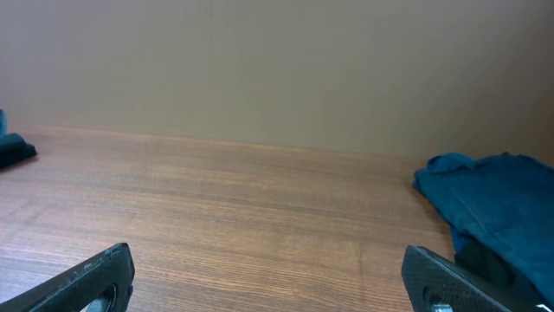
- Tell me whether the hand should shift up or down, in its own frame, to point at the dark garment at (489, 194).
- Down
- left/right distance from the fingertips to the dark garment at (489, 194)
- Right by 31.2 centimetres
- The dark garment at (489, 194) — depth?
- 40.6 centimetres
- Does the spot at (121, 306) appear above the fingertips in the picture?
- No
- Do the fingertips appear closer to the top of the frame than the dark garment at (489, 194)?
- No
